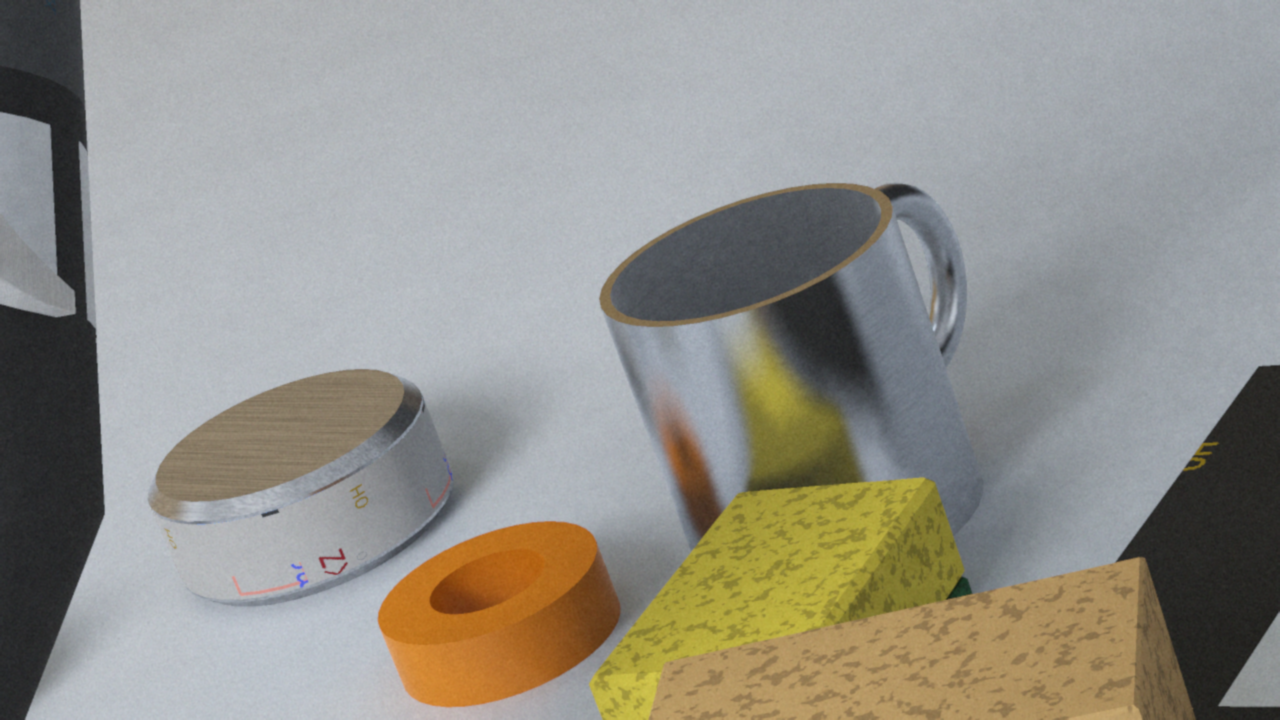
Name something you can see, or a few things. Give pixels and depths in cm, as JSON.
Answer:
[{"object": "mug", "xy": [799, 352], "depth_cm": 83.7}]

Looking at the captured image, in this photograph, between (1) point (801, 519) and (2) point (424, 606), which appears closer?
(1) point (801, 519)

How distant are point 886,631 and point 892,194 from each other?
0.273m

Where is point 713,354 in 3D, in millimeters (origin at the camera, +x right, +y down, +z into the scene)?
(18, -1, 839)

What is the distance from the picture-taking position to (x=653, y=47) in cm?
133.2

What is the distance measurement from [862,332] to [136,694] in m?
0.242

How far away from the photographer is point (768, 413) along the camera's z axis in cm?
84.3

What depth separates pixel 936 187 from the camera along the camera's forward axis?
1.095 metres

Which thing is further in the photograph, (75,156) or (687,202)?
(687,202)

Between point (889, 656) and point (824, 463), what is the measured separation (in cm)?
21.2

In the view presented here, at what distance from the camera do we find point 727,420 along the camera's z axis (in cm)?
84.7

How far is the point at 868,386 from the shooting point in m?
0.847

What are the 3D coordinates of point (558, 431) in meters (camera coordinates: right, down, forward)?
(-0.024, 0.021, 1.017)

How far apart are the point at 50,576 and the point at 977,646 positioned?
17.7cm

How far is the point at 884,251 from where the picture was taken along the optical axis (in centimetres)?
84.9

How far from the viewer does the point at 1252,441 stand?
2.542ft

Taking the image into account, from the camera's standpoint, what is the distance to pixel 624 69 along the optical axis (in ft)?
4.327

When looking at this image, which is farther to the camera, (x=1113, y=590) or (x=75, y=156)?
(x=75, y=156)
